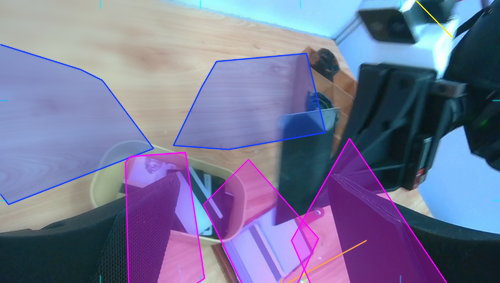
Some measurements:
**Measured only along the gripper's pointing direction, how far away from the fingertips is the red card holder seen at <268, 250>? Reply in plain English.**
Ignoring sideways offset, the red card holder seen at <268, 250> is ahead of the fingertips along the gripper's axis by 0.041 m.

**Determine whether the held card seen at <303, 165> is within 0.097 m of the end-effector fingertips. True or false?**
True.

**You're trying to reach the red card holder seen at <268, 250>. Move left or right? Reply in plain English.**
With respect to the fingers, the red card holder seen at <268, 250> is located on the right.

